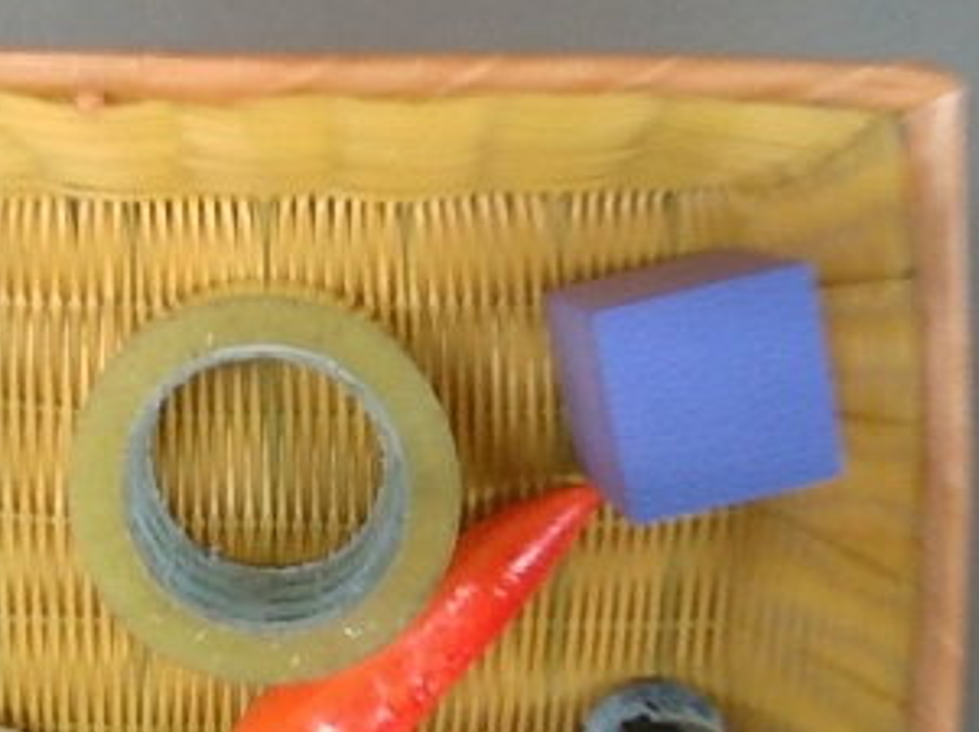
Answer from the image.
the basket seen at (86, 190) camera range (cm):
38.5
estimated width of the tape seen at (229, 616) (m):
0.109
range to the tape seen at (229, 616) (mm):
363
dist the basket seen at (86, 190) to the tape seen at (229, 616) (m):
0.134
